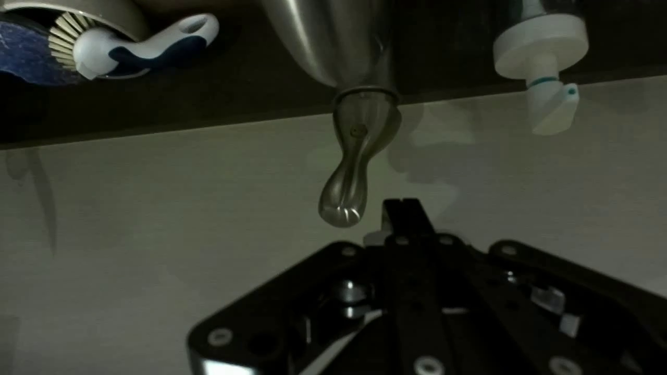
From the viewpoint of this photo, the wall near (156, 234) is 422 millimeters away.
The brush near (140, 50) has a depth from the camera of 360 millimeters.
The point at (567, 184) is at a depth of 322 millimeters.
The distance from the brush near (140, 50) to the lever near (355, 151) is 250 millimeters.
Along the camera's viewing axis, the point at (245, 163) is 410 millimeters out.
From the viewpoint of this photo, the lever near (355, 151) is 248 millimeters away.
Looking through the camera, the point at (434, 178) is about 352 millimeters away.
